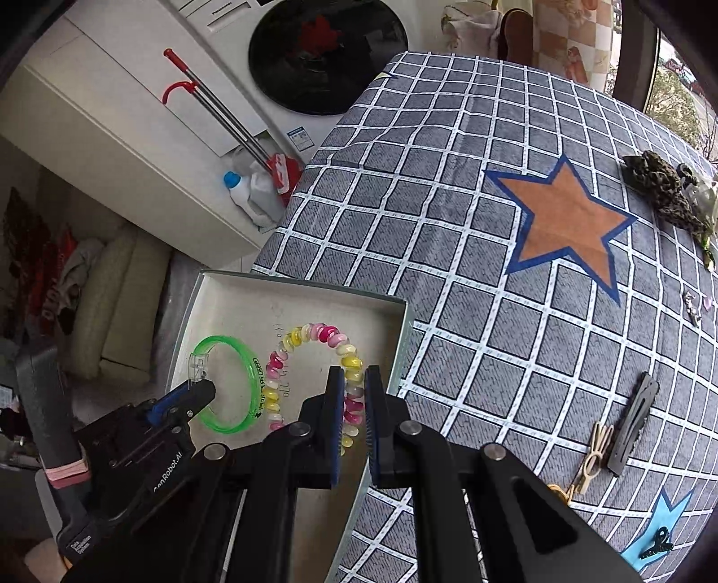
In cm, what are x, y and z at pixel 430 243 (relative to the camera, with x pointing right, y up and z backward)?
(6.4, 5.0, -21.4)

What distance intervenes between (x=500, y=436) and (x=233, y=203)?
1090 millimetres

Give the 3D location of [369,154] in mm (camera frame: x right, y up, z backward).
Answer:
(18, 158, -257)

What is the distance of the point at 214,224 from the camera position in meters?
0.88

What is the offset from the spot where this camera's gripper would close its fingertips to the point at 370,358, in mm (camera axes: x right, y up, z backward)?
(13, -2, -70)

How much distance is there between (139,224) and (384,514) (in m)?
1.08

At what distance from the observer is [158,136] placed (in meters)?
0.58

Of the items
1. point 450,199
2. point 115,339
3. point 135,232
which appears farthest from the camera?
point 135,232

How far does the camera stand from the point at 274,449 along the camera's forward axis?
0.220ft

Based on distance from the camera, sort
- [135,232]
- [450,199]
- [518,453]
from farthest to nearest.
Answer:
[135,232], [450,199], [518,453]

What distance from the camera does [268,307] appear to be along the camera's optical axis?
0.25 m

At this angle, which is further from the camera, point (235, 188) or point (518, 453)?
point (235, 188)

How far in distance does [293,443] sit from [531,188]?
0.26 m

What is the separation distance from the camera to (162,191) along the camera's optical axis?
2.157ft

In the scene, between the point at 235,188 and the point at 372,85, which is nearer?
the point at 372,85

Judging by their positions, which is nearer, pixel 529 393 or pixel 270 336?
pixel 529 393

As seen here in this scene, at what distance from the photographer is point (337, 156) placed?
0.27 metres

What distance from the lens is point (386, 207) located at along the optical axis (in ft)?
0.79

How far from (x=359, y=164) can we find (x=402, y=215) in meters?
0.08

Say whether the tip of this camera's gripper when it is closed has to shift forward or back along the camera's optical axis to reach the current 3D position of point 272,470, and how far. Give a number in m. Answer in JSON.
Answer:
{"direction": "back", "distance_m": 0.070}

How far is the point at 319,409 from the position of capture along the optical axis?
9.0cm

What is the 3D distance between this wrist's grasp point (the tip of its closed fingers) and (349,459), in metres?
0.09

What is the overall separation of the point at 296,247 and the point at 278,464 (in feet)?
0.73

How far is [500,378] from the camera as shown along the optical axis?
0.17 m

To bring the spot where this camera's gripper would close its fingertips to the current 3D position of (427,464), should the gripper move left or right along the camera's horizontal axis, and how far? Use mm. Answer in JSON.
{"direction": "right", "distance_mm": 18}

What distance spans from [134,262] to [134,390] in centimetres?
75.4

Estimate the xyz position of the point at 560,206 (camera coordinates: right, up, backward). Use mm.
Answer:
(184, 87, -180)
